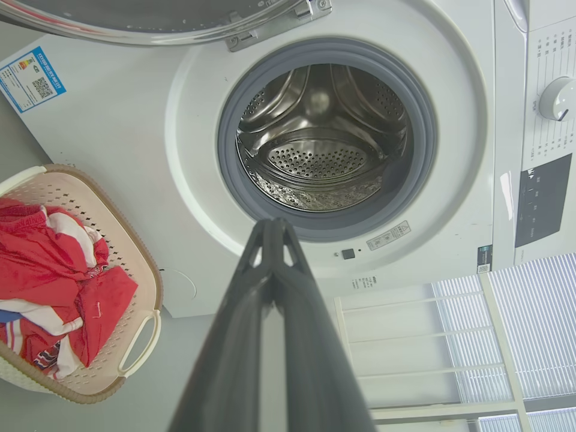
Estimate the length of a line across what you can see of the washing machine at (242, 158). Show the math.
True size ≈ 86.3 cm
Endpoints: (51, 158), (572, 158)
Size in the image = 572 - 51 = 521 px
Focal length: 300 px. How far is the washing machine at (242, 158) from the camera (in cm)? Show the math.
Distance from the camera = focal length * true size / size in the image = 300 * 86.3 / 521 = 49.7 cm
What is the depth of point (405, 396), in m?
1.70
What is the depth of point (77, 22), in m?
0.22
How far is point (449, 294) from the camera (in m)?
1.75
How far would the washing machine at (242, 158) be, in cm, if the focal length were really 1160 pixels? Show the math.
Distance from the camera = focal length * true size / size in the image = 1160 * 86.3 / 521 = 192.1 cm
